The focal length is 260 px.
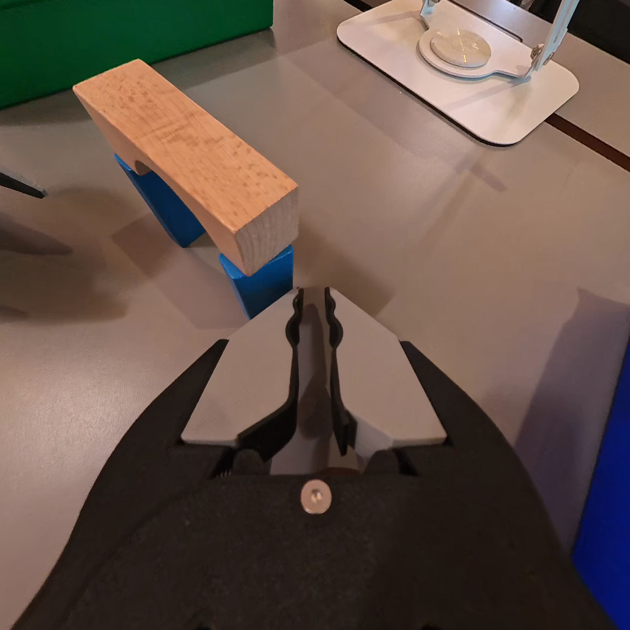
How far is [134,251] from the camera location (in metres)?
0.18

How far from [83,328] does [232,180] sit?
13.9 centimetres

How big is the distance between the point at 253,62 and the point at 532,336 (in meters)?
0.34

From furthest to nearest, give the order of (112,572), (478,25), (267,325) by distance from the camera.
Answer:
(478,25) → (267,325) → (112,572)

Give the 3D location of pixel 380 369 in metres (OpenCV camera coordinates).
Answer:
(0.021, 0.017, 0.083)

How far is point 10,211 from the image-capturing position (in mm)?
179

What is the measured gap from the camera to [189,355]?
154 mm

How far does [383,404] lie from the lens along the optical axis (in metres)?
0.07

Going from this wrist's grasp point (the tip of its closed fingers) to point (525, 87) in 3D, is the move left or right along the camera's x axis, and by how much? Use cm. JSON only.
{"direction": "right", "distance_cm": 21.3}

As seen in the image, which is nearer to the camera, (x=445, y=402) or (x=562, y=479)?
(x=445, y=402)

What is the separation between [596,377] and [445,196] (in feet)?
0.53

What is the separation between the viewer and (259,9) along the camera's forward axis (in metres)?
0.26

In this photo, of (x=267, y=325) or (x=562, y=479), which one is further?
(x=562, y=479)

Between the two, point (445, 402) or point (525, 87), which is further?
point (525, 87)

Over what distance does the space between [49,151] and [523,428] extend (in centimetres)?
37.6

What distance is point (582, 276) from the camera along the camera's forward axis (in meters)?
0.20

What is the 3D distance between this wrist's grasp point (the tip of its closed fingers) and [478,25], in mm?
396

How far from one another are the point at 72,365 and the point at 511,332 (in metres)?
0.27

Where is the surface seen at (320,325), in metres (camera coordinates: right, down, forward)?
(0.004, 0.007, 0.167)

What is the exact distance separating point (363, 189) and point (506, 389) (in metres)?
0.17

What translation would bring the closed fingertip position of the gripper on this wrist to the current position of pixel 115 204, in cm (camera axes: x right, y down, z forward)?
(-14.1, -6.4, 3.5)

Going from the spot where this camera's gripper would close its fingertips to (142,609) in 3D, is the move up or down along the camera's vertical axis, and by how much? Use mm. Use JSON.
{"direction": "down", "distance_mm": 56}

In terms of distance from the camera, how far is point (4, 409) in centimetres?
13.8

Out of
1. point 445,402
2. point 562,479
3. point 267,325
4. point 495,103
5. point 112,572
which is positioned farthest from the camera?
point 495,103

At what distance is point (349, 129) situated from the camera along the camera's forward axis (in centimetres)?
23.3

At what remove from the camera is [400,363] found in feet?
0.28

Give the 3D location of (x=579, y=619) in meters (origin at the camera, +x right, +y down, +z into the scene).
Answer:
(0.040, 0.045, 0.040)
